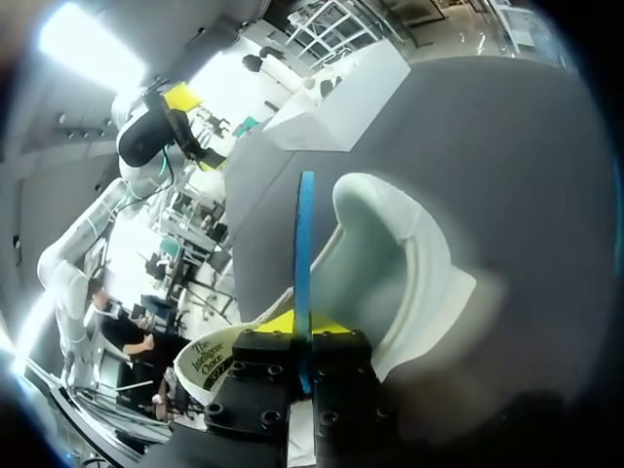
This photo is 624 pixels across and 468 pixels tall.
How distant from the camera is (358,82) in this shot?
285mm

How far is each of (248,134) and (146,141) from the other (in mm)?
2330

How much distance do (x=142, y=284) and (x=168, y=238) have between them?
2400mm

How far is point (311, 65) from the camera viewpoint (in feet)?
11.565

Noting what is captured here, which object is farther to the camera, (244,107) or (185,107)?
(244,107)

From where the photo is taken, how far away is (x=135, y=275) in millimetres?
3115

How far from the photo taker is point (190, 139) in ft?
0.790

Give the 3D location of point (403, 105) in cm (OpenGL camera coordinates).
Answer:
(17.1, 22.9, -27.9)

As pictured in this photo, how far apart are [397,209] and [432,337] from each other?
4.29 inches

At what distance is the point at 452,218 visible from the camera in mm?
153

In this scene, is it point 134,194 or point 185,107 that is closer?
point 185,107

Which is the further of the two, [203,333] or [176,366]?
[203,333]

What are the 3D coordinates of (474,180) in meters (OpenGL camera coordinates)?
(0.165, 0.054, -0.145)

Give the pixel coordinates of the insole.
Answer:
[303, 235]

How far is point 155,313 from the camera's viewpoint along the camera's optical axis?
293.1 centimetres

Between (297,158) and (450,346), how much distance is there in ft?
1.664

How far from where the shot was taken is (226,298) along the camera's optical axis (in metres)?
2.206

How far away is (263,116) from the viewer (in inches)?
160.81
